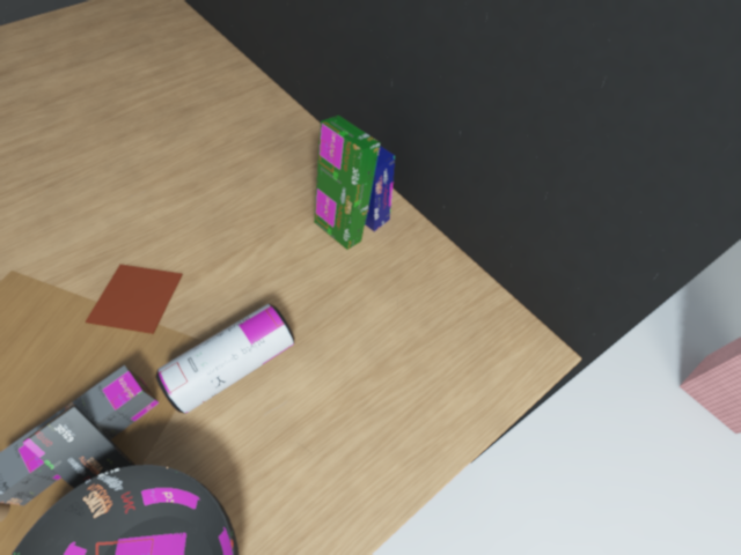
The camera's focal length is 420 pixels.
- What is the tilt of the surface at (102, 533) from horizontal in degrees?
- About 43°
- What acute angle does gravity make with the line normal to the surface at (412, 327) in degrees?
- About 0°
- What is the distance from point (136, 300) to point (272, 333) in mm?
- About 198 mm
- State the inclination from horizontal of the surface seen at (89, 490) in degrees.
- About 83°
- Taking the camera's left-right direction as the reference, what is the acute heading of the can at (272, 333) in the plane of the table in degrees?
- About 37°
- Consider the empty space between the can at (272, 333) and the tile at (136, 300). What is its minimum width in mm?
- About 67 mm
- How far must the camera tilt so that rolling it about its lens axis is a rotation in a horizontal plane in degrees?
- About 33°
